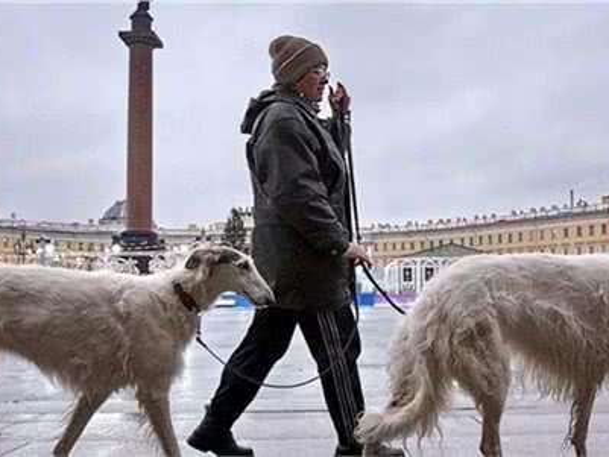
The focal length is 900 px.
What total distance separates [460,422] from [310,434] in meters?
1.28

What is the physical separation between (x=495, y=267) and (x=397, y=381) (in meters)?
0.83

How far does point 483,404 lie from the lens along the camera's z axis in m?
4.88

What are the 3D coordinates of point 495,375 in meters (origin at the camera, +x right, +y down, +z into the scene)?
(1.02, 0.79, 4.81)

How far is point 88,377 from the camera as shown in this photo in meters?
5.24

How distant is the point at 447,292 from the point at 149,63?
1907 inches

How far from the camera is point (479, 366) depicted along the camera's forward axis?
188 inches

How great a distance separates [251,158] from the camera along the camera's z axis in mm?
5574

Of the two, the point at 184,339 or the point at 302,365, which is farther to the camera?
the point at 302,365

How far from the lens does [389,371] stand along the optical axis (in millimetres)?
5046

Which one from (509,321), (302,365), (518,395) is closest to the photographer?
(509,321)

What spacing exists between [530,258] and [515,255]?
0.35 ft

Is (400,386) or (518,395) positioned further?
(518,395)

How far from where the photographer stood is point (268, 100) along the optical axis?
5509 mm

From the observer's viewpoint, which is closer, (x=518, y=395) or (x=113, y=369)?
(x=113, y=369)

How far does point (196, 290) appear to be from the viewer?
5.47 m

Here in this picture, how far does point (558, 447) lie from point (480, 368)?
158 centimetres

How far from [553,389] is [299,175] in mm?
1935

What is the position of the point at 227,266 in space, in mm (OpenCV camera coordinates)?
(-477, 234, 5581)

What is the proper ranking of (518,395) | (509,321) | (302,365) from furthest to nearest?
(302,365)
(518,395)
(509,321)

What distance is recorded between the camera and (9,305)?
5103 mm

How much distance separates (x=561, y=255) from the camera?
17.2 ft

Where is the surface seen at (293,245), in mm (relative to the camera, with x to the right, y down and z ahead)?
(-63, 98, 5330)
